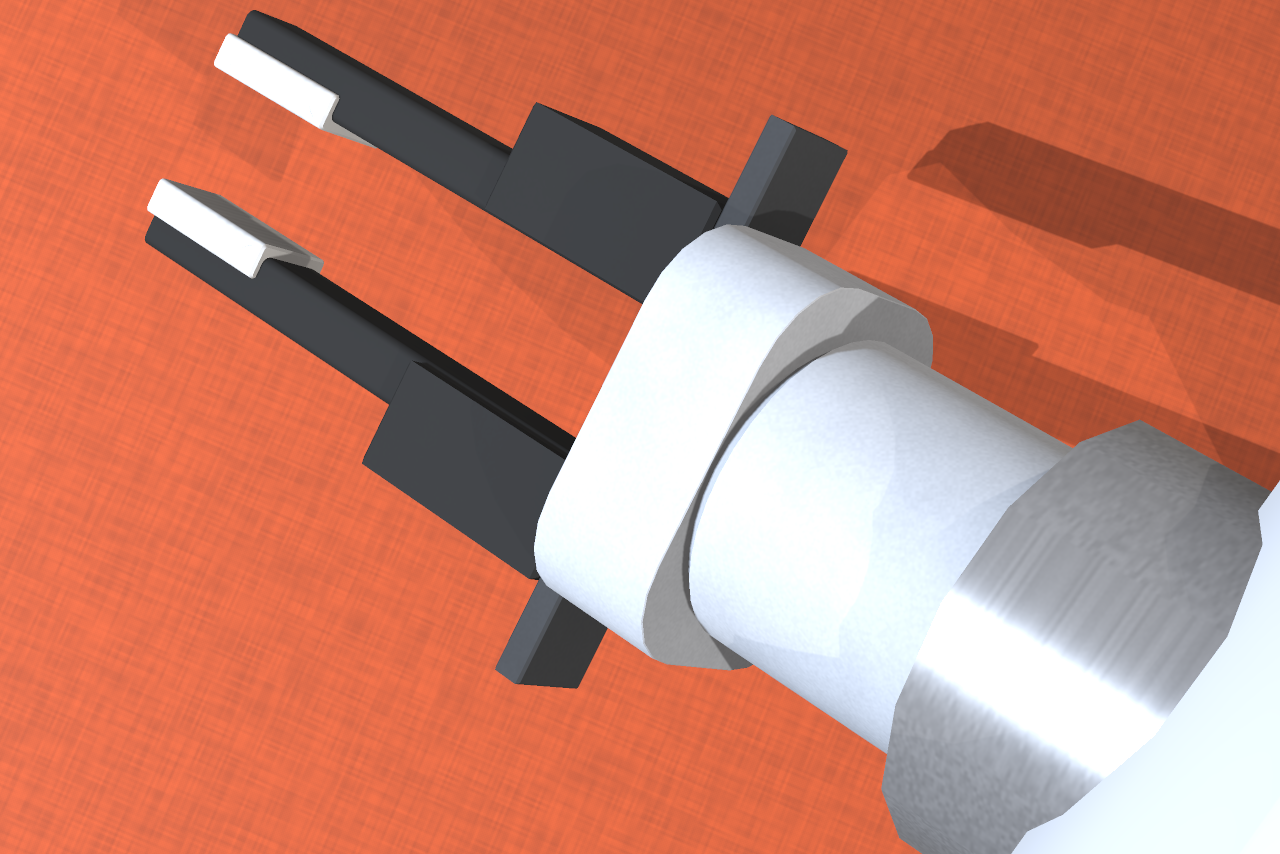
### How far off is the spot at pixel (1135, 424) from whoever took this picture, in centimetres? Tell me briefly.
About 40.3 cm.

### I'd like the distance from the camera to the spot at pixel (175, 230). I need it in centimetres. Tell me briefly.
51.6 cm, roughly.

### Not the pixel distance, the real one: how far is the spot at pixel (1135, 424) from the spot at pixel (193, 190), in centimetres? Tell me briefly.
Roughly 20.8 cm.

